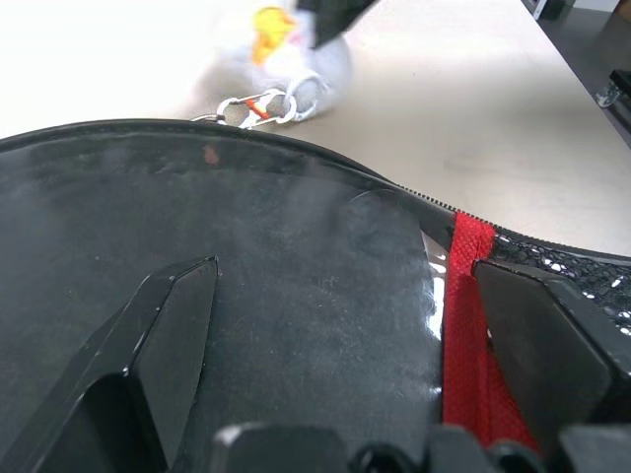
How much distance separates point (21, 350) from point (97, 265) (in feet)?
0.087

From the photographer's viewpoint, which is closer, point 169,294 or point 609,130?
point 169,294

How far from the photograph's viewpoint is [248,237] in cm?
11.6

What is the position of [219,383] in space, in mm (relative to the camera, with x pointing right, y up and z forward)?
(-22, -34, 89)

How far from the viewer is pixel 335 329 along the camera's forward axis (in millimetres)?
100

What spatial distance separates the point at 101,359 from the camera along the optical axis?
5.9cm

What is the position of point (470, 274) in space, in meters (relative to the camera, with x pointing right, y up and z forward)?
(0.043, -0.010, 0.107)

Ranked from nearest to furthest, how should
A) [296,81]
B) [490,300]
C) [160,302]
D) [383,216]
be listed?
[160,302] < [490,300] < [383,216] < [296,81]

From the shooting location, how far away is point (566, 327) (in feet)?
0.219

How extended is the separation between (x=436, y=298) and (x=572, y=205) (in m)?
0.086

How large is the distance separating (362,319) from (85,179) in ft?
0.331

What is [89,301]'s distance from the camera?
9.9 cm

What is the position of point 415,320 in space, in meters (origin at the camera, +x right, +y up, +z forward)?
(0.027, -0.022, 0.104)

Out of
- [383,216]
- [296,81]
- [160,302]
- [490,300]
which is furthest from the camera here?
[296,81]

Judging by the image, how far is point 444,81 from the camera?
0.680ft

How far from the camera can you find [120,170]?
132 millimetres

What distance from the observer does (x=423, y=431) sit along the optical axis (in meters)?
0.087

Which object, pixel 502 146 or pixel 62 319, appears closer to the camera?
pixel 62 319

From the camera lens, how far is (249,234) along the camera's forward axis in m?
0.118

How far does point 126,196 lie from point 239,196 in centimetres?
3.6

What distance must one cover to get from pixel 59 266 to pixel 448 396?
0.347ft

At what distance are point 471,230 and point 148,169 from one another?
107 millimetres
